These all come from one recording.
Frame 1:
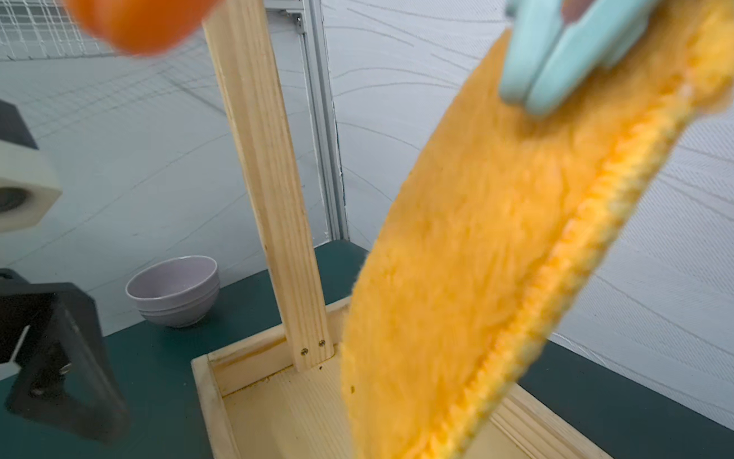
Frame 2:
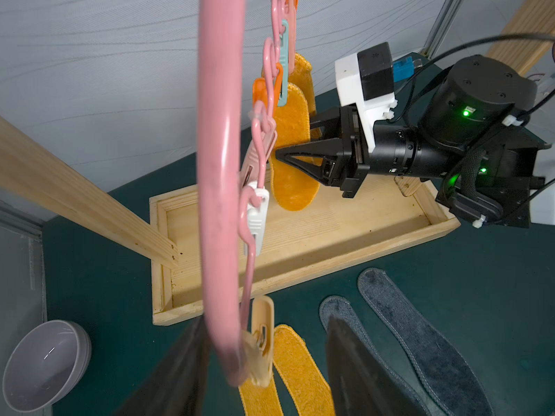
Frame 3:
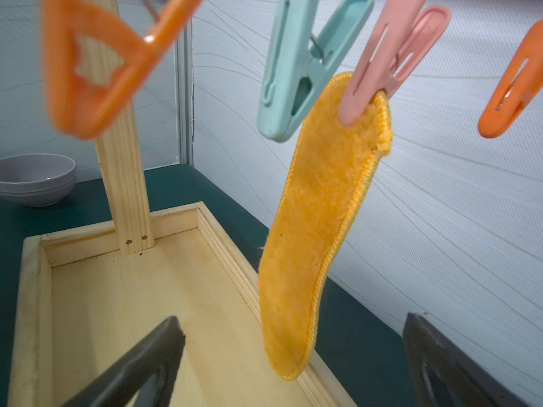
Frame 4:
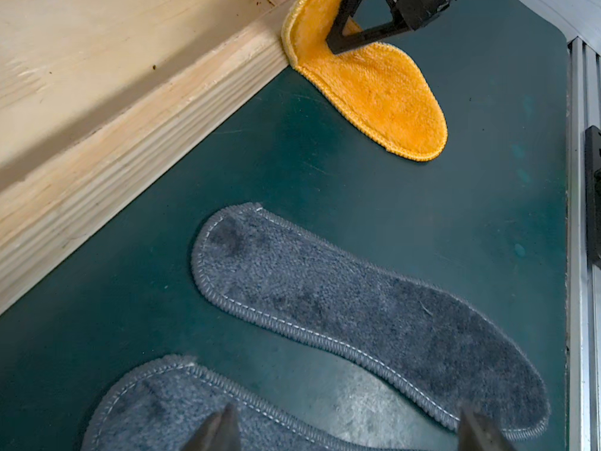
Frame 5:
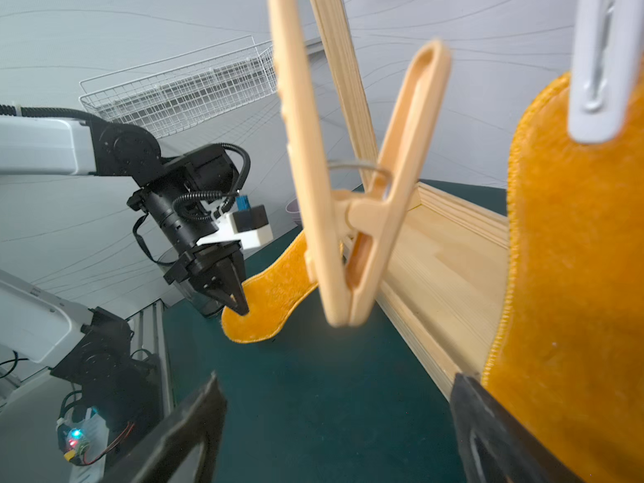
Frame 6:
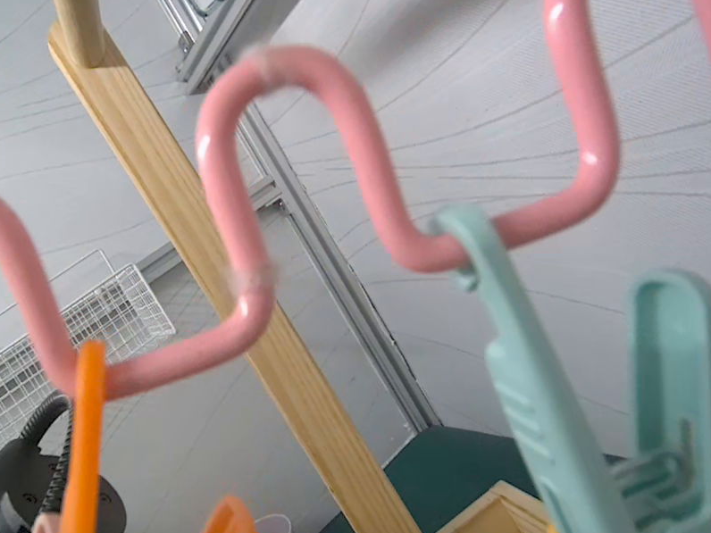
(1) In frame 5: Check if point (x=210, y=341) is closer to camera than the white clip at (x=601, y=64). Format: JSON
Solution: {"estimate": false}
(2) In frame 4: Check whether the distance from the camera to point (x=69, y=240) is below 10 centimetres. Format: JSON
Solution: {"estimate": false}
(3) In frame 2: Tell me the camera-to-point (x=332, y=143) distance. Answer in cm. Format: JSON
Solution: {"estimate_cm": 24.3}
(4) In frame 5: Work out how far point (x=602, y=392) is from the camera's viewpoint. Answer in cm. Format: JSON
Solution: {"estimate_cm": 11.1}
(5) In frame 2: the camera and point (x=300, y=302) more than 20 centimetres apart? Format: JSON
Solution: {"estimate": true}
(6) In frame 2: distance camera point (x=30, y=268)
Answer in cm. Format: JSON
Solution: {"estimate_cm": 48.9}
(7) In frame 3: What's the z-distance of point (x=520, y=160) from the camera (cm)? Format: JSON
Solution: {"estimate_cm": 22.6}
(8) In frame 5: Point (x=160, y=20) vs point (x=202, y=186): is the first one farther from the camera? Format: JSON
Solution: {"estimate": true}
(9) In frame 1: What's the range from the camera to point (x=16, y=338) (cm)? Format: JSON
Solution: {"estimate_cm": 19.8}
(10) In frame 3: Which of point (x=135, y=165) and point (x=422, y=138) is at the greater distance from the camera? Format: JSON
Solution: {"estimate": "point (x=135, y=165)"}
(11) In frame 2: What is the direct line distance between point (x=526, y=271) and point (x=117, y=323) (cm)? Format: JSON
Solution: {"estimate_cm": 76.5}
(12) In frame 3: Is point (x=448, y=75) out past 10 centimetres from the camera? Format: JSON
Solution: {"estimate": true}
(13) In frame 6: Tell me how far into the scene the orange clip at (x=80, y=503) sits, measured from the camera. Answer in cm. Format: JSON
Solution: {"estimate_cm": 8.3}
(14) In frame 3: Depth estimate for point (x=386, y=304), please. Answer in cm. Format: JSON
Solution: {"estimate_cm": 37.6}
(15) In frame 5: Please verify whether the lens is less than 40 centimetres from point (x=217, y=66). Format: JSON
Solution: {"estimate": false}
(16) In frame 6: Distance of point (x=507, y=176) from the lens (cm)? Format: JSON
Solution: {"estimate_cm": 56.4}
